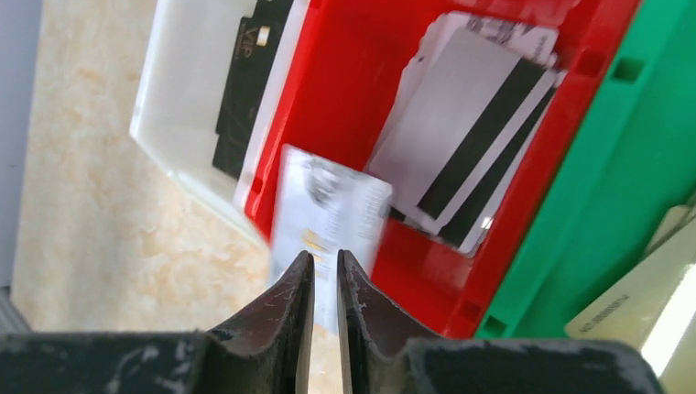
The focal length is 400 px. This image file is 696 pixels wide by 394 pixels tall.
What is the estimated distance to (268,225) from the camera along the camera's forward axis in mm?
204

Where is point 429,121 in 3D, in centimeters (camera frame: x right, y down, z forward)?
(4.1, -3.8, 20.4)

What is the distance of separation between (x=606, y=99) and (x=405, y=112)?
0.104 m

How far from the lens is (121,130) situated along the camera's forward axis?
0.407 meters

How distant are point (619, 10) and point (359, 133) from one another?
13.5 cm

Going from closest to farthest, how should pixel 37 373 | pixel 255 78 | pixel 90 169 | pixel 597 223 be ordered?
pixel 37 373, pixel 597 223, pixel 255 78, pixel 90 169

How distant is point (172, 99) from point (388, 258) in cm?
17.6

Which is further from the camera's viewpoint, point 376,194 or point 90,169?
point 90,169

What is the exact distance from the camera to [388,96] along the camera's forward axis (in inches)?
8.93

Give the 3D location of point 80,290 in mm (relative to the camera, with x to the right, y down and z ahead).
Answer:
(-326, 113, 467)

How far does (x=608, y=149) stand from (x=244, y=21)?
24.0 cm

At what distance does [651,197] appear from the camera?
17.2 cm

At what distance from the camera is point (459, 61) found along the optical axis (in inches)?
7.71

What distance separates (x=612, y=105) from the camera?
4.61 inches

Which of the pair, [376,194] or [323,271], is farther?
[323,271]

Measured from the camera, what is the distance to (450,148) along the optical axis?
19.8 cm

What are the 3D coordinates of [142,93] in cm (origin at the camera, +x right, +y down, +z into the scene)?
(-13.2, -6.7, 24.9)

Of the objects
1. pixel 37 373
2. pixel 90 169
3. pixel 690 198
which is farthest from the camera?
pixel 90 169

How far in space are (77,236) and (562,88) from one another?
530 millimetres

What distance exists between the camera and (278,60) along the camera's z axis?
0.187 metres

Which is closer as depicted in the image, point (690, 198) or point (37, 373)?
point (37, 373)

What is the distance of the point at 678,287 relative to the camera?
0.159 metres

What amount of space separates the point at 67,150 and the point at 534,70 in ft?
1.713
